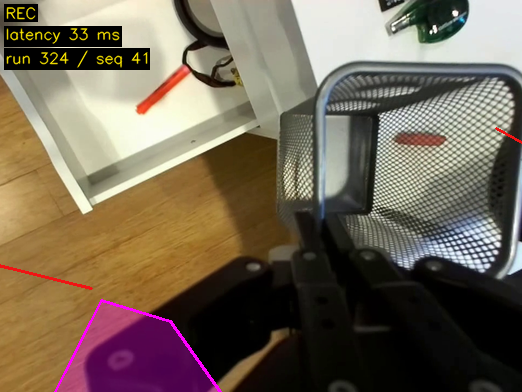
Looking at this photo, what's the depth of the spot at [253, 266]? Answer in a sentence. The spot at [253, 266] sits about 12.0 cm away.
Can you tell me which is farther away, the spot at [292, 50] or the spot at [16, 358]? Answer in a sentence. That's the spot at [16, 358].
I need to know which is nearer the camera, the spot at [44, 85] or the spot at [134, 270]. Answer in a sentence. The spot at [44, 85] is nearer.
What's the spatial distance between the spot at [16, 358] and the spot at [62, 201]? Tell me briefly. Estimated: 46.1 cm.
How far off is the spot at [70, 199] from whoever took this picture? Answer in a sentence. Its depth is about 102.6 cm.
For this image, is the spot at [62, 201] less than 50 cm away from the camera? No.
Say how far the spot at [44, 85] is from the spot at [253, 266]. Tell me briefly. Around 67.6 cm.
